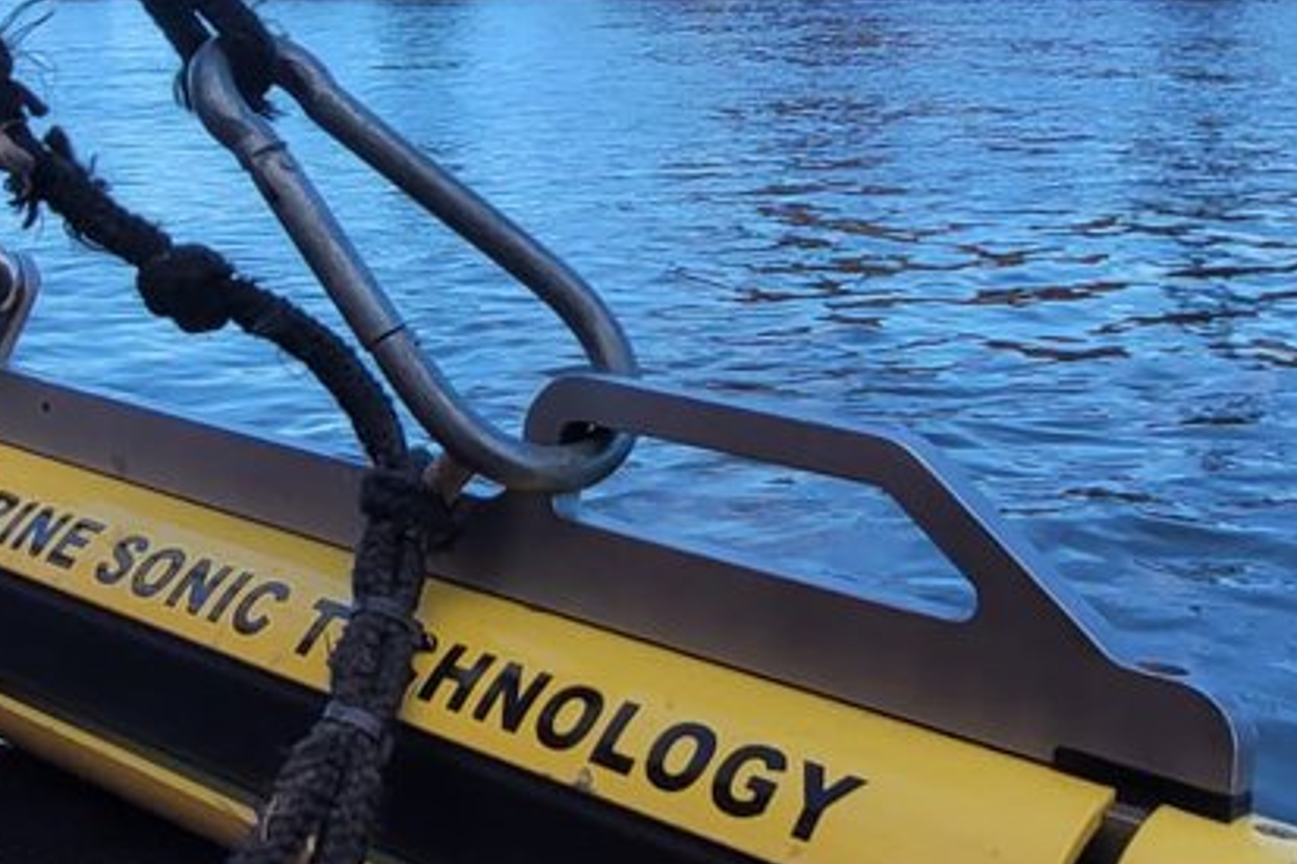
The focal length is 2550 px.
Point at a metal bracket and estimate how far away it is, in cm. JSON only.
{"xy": [884, 645], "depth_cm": 65.2}
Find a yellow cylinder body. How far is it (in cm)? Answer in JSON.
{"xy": [522, 790], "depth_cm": 68.5}
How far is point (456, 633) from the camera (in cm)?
73.3
